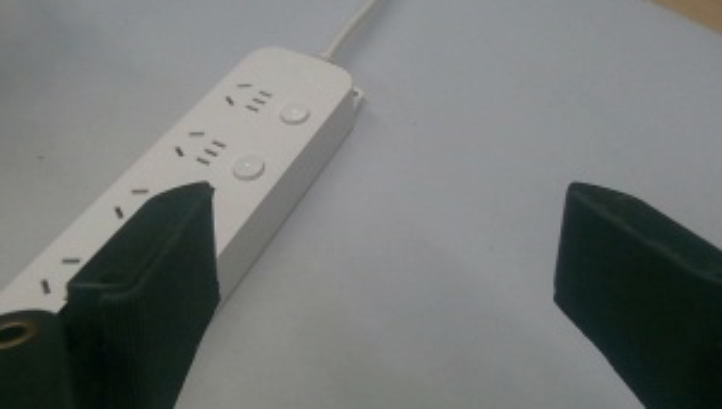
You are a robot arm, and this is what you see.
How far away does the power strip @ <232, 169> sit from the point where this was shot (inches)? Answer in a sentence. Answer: The power strip @ <232, 169> has a depth from the camera of 10 in.
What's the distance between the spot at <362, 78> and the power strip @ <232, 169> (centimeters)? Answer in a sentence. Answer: The estimated distance from the power strip @ <232, 169> to the spot at <362, 78> is 13 cm.
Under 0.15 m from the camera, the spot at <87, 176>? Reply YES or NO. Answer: NO
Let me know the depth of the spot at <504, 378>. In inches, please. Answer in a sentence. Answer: From the viewpoint of this photo, the spot at <504, 378> is 9 in away.
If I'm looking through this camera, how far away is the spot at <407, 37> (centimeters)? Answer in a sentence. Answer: The camera is separated from the spot at <407, 37> by 37 cm.
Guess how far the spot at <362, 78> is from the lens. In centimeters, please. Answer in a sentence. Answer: The camera is separated from the spot at <362, 78> by 34 cm.
